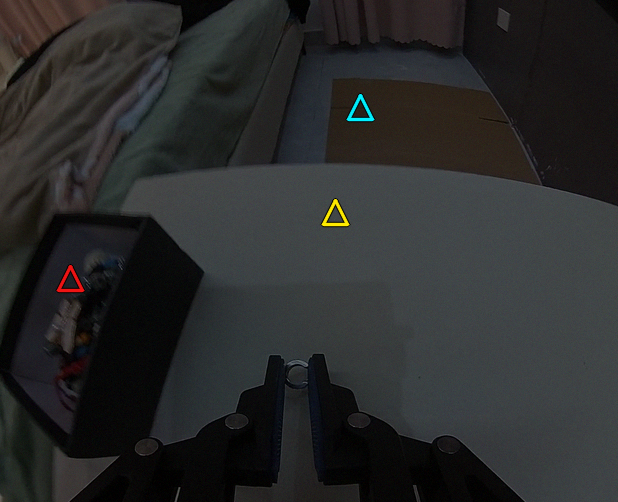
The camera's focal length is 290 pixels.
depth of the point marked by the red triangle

about 16.0 centimetres

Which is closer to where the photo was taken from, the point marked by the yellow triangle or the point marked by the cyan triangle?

the point marked by the yellow triangle

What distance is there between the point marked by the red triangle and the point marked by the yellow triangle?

about 19.3 centimetres

